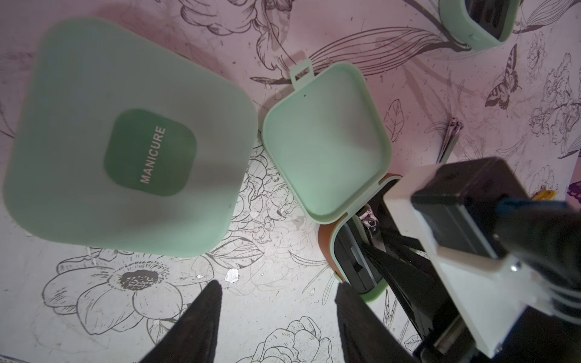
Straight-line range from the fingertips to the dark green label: 9.7 cm.
